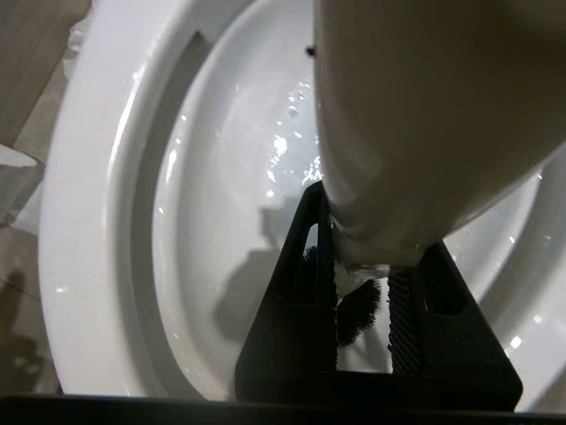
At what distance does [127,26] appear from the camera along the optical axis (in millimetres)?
217

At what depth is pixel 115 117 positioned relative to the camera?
0.225 m

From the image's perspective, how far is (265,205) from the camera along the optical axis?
31.7cm

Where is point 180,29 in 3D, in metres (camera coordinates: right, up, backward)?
(-0.061, 0.111, -0.237)

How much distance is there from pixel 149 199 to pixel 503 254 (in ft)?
0.863

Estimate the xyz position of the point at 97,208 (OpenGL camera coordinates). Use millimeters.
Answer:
(-104, 3, -226)

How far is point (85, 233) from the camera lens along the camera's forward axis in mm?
228

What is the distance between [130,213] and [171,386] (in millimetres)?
121

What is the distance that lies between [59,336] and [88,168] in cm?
9.9

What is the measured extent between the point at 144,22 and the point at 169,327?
0.663ft

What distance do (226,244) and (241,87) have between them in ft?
0.403

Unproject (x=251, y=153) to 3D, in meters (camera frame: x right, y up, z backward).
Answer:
(-0.024, 0.047, -0.310)

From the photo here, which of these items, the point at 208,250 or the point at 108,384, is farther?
the point at 208,250

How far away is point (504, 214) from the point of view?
0.278 metres

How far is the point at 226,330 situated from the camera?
0.305 meters

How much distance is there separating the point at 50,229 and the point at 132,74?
0.099m

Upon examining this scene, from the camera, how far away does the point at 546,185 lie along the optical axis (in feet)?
0.833

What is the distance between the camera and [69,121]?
0.727ft

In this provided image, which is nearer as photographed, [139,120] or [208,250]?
[139,120]

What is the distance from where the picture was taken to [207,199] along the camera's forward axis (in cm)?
30.1

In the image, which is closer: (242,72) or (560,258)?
(560,258)
